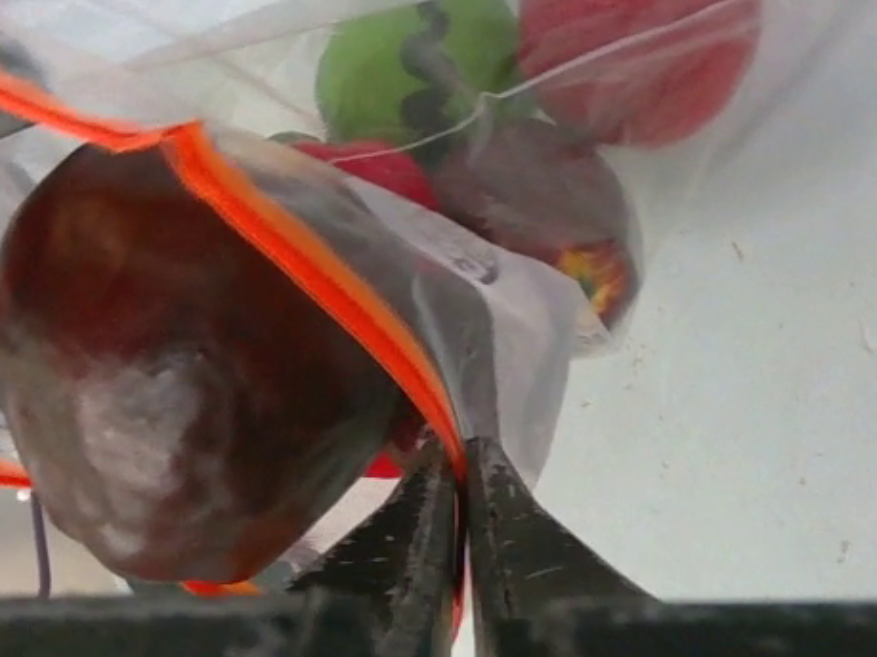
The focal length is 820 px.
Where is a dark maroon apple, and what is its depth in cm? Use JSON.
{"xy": [197, 403], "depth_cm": 13.2}
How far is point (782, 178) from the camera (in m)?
0.287
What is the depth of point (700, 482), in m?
0.304
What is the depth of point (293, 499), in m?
0.145
